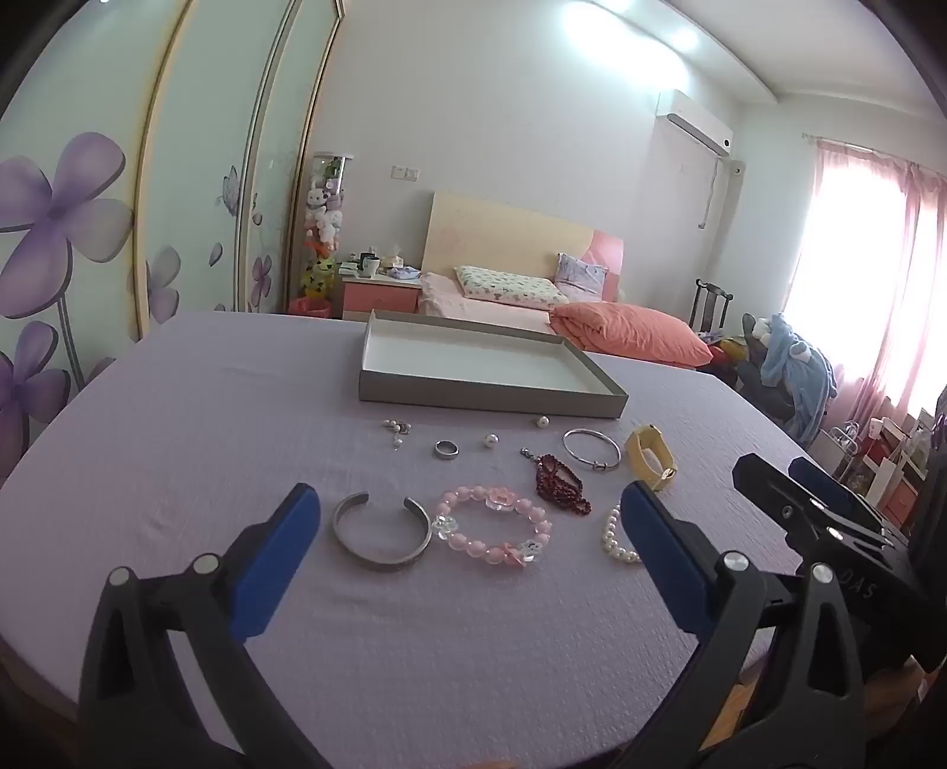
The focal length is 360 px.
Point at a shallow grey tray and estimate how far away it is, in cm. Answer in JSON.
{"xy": [486, 400], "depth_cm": 39.5}
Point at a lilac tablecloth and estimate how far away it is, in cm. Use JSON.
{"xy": [178, 426], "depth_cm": 25.4}
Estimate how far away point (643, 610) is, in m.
0.198
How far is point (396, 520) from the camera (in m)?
0.241
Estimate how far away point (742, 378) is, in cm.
192.4
